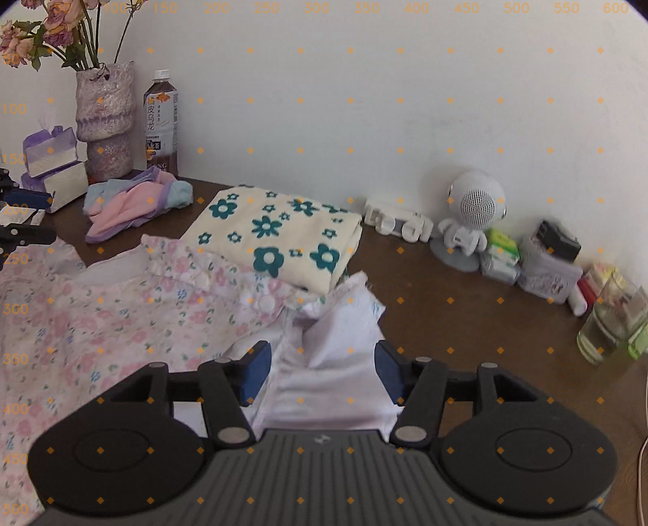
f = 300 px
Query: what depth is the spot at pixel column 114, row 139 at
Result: about 44 cm
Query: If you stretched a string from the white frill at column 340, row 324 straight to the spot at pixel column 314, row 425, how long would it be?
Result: about 8 cm
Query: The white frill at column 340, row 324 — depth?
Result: about 24 cm
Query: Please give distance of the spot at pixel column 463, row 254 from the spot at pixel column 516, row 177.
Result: about 15 cm
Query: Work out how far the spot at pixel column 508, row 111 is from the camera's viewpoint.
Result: about 32 cm
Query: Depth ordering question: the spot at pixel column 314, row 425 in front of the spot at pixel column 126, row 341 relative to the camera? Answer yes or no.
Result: yes
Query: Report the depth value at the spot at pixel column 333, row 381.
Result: about 21 cm
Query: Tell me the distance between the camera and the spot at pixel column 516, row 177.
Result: about 37 cm
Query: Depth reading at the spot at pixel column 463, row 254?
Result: about 41 cm
